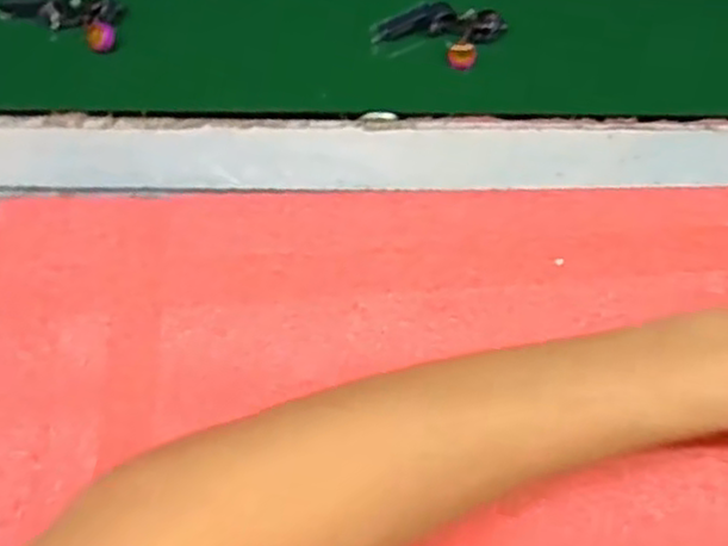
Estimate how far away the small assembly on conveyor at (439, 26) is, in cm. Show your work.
Opposite edges: (374, 25), (497, 41)
Real size ≈ 5.8 cm
Apparent size = √((497 - 374)² + (41 - 25)²) = 124 px
Focal length ≈ 840 px
Distance = focal length · real size / apparent size = 840 · 5.8 / 124 = 39.3 cm
